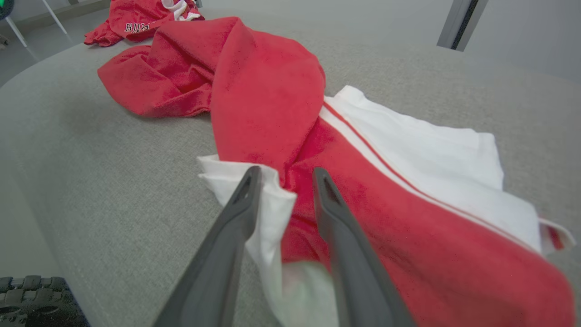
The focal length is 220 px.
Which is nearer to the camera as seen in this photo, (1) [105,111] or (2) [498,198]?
(2) [498,198]

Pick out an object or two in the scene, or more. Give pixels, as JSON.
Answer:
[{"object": "garment", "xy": [263, 90]}]

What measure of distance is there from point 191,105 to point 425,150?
0.662 ft

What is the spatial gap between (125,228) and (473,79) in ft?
1.134

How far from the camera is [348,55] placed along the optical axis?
0.268 m

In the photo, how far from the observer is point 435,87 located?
222 millimetres

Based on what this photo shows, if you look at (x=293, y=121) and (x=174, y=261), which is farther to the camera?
(x=293, y=121)

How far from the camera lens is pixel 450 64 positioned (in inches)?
10.22

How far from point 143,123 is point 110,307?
146 millimetres

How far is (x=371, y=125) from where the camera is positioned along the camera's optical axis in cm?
18.7

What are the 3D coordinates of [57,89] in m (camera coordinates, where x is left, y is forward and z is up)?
(0.271, 0.246, 0.084)

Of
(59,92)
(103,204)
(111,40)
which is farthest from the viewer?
(111,40)

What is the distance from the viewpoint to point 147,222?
14.0 centimetres

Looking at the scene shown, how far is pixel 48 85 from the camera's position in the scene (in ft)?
0.831

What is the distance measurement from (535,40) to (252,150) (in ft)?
2.026

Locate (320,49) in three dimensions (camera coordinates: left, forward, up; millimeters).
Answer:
(-38, 277, 140)

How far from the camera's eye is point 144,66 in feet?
0.693

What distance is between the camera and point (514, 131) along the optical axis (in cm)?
18.0
